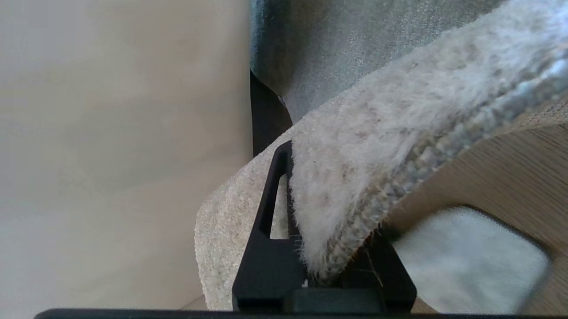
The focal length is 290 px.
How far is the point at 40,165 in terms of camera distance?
0.790 ft

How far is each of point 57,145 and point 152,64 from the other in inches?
4.23

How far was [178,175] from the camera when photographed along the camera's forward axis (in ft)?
1.100

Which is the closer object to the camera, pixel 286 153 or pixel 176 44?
pixel 286 153

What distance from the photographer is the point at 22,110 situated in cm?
21.7

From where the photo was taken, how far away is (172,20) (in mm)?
251

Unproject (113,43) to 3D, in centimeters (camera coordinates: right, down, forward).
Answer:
(-14.2, -9.7, 23.4)

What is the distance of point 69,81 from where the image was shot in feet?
0.746

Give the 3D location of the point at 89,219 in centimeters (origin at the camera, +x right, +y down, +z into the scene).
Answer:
(-20.2, 6.1, 29.1)

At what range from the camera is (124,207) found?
31.0cm

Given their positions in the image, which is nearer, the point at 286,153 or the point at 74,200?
the point at 286,153

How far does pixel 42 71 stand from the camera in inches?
8.43

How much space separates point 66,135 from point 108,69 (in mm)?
67

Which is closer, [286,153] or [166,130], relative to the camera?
[286,153]

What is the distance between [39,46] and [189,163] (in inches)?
6.73

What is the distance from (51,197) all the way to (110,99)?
0.105 meters

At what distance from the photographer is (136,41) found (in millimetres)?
243
